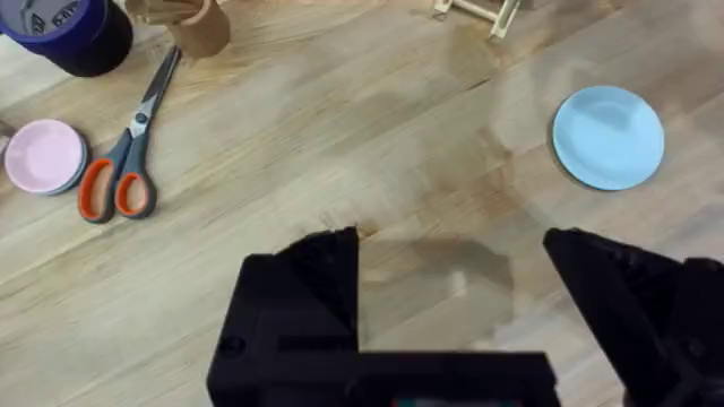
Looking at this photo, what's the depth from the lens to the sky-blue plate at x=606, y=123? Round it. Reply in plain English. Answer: The depth of the sky-blue plate at x=606, y=123 is 17 inches.
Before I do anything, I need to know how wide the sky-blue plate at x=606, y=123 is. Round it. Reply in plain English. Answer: From the image, the width of the sky-blue plate at x=606, y=123 is estimated at 5 inches.
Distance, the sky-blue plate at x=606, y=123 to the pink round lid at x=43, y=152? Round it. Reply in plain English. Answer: Between the sky-blue plate at x=606, y=123 and the pink round lid at x=43, y=152, the distance is 24 inches.
